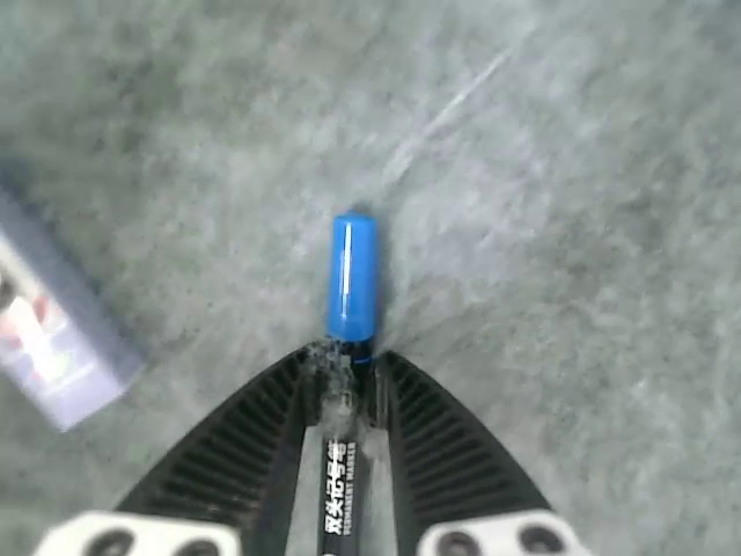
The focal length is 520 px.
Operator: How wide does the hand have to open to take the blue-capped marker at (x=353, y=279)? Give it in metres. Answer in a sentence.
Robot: The physical width of the blue-capped marker at (x=353, y=279) comes out to 0.012 m.
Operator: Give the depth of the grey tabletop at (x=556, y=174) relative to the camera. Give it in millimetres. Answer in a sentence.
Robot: The distance from the camera to the grey tabletop at (x=556, y=174) is 132 mm.
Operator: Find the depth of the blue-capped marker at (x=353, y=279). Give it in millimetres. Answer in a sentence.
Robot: The depth of the blue-capped marker at (x=353, y=279) is 129 mm.
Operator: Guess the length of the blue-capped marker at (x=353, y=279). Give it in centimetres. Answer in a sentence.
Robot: The span of the blue-capped marker at (x=353, y=279) along its longest direction is 3.2 cm.
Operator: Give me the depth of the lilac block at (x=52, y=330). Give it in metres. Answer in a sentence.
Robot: Looking through the camera, the lilac block at (x=52, y=330) is about 0.117 m away.
